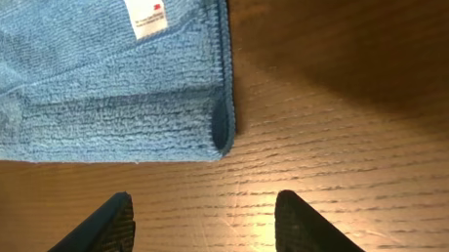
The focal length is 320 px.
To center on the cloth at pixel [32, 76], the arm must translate left.
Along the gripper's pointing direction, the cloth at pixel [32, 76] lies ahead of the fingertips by 11.5 centimetres.
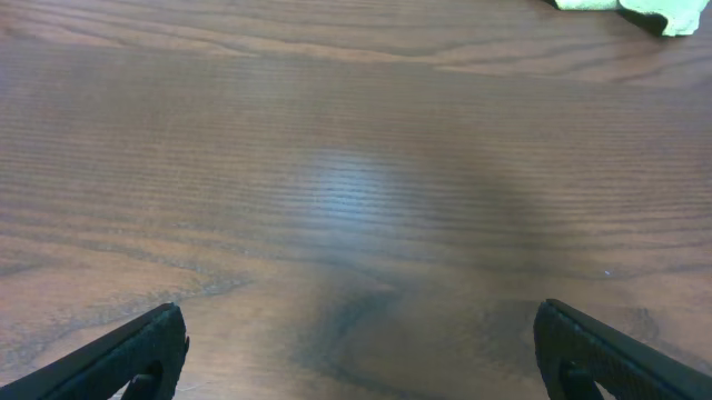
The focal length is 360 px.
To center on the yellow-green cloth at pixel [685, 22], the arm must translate right.
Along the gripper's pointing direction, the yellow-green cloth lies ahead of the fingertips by 26.2 centimetres.
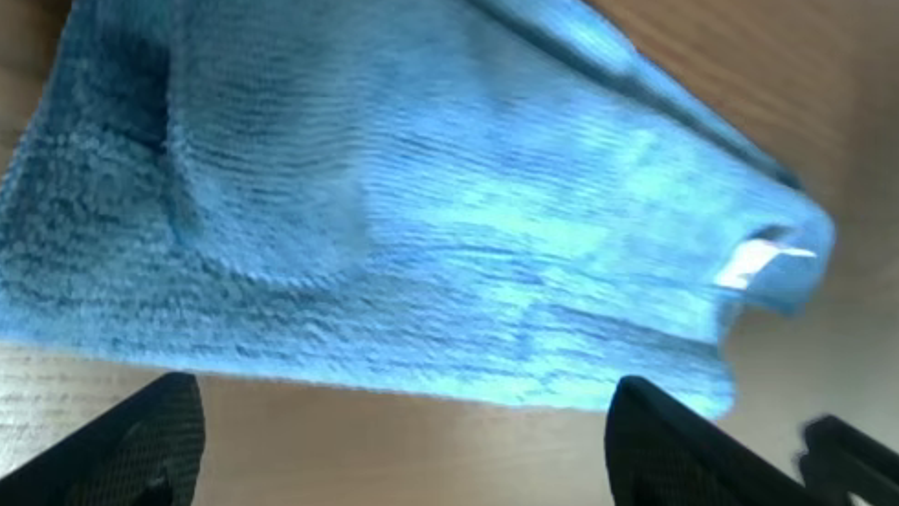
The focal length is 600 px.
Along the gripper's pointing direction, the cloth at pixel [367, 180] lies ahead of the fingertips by 5.0 centimetres.
